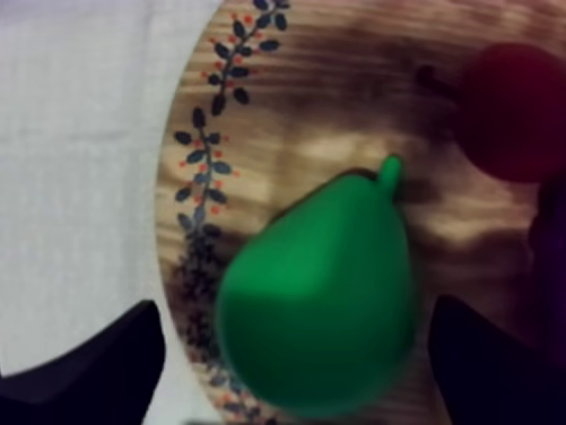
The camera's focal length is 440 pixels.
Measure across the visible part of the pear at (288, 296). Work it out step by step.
Real size ≈ 6.2 cm
Edges: (215, 306), (415, 279)
Size in pixels = √((415 − 215)² + (306 − 279)²) = 202 px
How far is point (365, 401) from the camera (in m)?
0.13
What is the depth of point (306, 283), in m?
0.12
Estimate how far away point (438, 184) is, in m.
0.16
